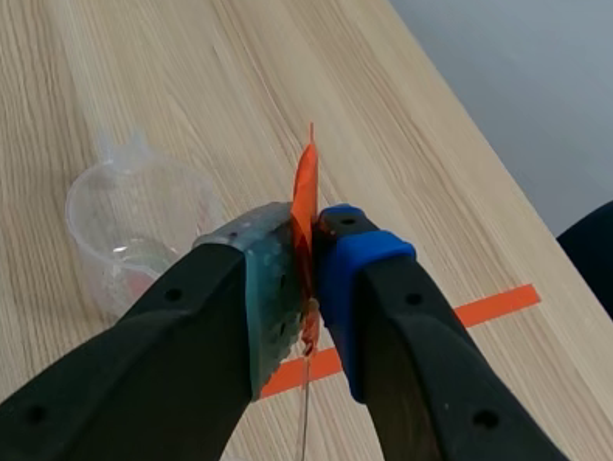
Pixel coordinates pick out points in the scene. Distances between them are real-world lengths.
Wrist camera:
[INFO] line length pixel (447, 145) to pixel (218, 312): 57.2 centimeters
[INFO] pixel (571, 323) depth: 53.3 centimeters
[INFO] line length pixel (413, 126) to pixel (529, 148): 56.1 centimeters
